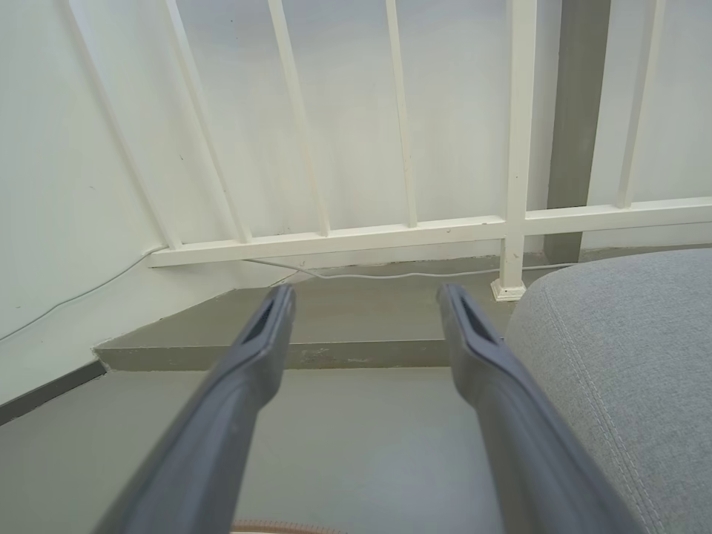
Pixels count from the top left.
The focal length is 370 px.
Is the surface at (x=153, y=93) or the surface at (x=52, y=494) the nearer one?
The surface at (x=52, y=494).
Determine whether the surface at (x=245, y=288) is positioned farther from the camera than the surface at (x=380, y=500). Answer yes or no.
Yes.
distance from camera to the surface at (x=426, y=313)? A rough figure will do.
30 inches.
Is the surface at (x=523, y=281) at a shallower depth than the surface at (x=286, y=219)? Answer yes or no.
Yes.
Roughly how far is the surface at (x=426, y=313) from the surface at (x=286, y=219) in the actual scene? A rough figure will do.
19 inches.
